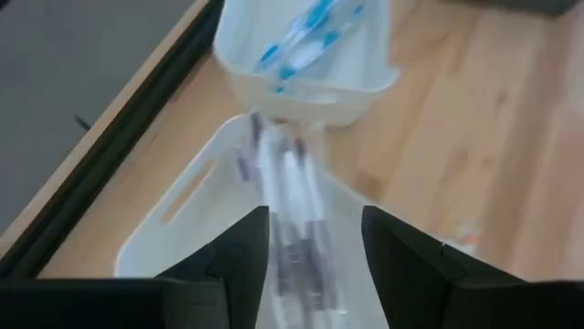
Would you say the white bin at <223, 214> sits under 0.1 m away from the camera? no
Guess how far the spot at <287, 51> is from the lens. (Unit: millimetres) Roughly 223 mm.
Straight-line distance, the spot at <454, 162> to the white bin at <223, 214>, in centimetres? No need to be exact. Approximately 23 cm.
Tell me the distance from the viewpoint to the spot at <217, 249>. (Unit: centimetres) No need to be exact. That's 7 cm.
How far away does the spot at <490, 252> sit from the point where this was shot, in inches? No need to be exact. Roughly 10 in.
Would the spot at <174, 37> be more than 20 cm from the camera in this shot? yes
